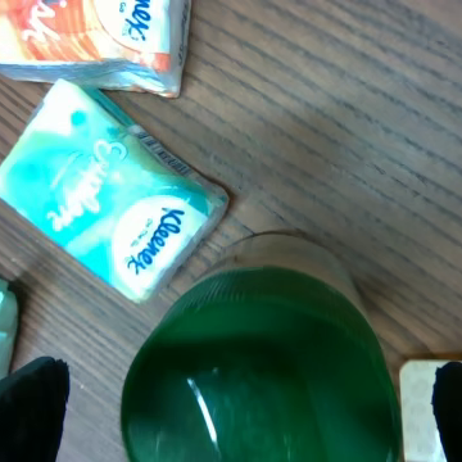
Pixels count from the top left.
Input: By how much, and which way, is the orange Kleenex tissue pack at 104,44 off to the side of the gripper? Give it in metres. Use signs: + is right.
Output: -0.053
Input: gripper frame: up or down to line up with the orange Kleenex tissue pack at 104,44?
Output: up
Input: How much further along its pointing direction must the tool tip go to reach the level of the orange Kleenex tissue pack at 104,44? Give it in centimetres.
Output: 8.0
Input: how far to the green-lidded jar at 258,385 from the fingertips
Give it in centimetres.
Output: 1.4
